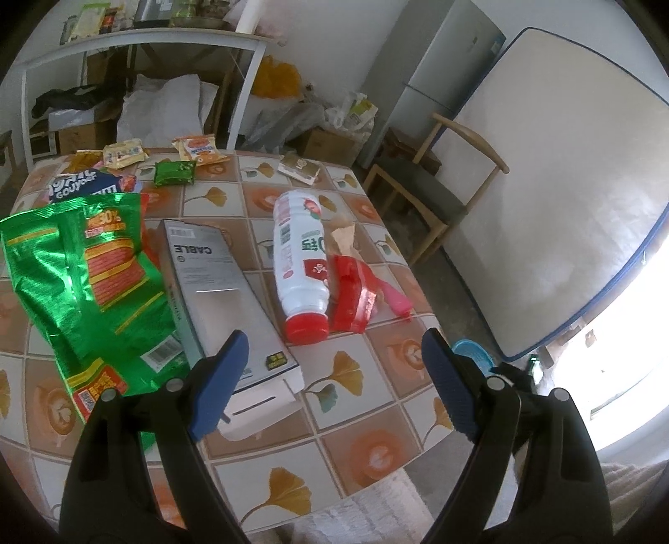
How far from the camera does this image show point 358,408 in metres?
0.227

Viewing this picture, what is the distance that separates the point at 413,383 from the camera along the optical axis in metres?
0.269

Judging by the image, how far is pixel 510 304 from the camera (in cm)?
111.1

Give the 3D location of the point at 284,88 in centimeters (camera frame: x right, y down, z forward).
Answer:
(-33.3, -116.1, 136.5)

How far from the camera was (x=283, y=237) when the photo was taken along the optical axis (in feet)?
0.922

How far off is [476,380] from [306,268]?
0.197m

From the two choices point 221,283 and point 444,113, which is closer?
point 221,283

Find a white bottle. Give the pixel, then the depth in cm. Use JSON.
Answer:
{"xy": [299, 260], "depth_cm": 25.5}

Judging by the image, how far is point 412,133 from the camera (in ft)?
5.404

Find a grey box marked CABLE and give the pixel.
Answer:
(218,288)

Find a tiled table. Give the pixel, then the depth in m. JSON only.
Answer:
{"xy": [359, 423], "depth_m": 0.216}

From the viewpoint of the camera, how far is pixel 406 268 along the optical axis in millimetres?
429

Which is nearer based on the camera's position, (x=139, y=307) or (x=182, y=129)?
(x=139, y=307)

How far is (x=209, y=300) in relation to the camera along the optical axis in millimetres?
203

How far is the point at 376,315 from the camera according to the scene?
321mm

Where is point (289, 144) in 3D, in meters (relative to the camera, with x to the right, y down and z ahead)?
(-0.287, -0.753, 1.449)

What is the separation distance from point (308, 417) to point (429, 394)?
5.93 inches

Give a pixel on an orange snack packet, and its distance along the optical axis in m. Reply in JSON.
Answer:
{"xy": [199, 149], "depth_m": 0.384}

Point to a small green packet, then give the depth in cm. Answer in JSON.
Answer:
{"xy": [174, 173], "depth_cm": 31.8}

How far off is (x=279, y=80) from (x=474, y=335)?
6.229 ft

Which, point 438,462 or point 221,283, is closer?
point 221,283

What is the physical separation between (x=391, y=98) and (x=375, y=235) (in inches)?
60.82

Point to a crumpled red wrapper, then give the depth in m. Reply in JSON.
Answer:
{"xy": [351, 293], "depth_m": 0.291}
